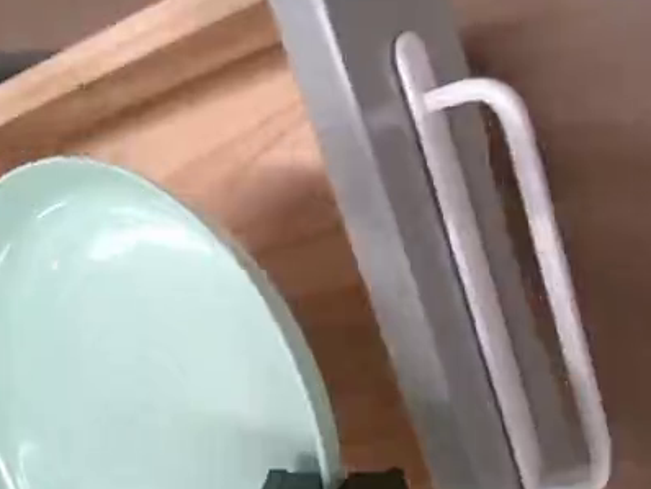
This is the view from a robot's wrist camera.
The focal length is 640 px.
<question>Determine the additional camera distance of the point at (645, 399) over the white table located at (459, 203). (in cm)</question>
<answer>Not in frame</answer>
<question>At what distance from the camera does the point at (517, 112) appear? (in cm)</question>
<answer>21.2</answer>
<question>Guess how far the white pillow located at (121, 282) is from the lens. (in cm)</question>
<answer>Not in view</answer>
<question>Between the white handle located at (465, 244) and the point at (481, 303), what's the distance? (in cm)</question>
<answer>2.2</answer>
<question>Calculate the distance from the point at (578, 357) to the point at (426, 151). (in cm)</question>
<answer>9.4</answer>
